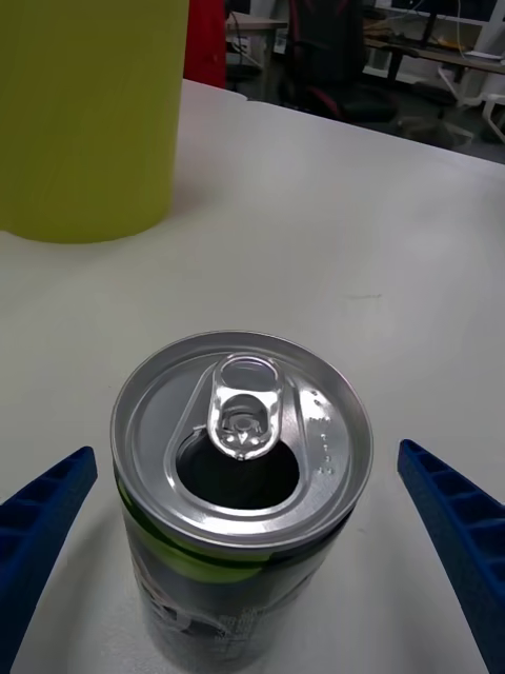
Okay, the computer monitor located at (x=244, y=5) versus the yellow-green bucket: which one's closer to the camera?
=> the yellow-green bucket
